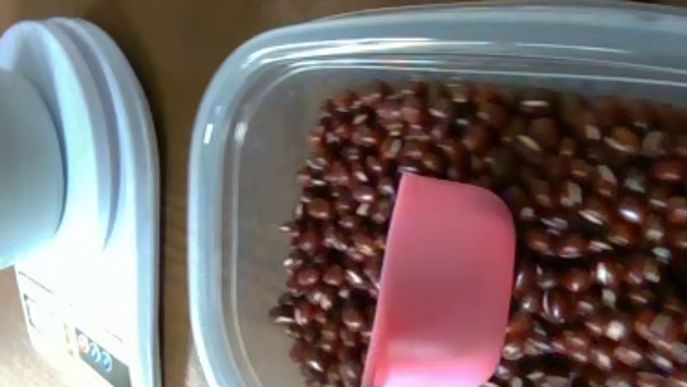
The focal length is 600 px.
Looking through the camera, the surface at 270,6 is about 10.0 in away.
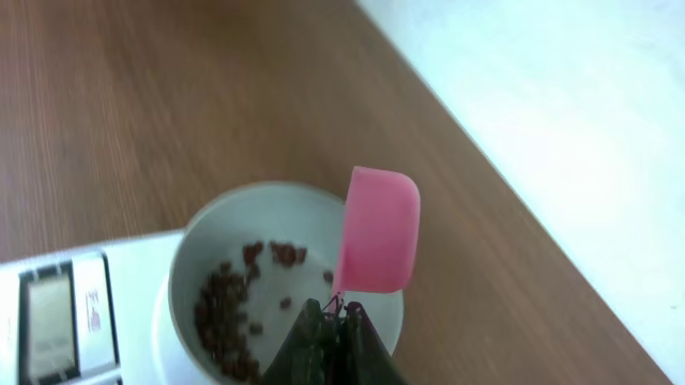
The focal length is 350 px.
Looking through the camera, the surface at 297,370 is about 2.4 in away.
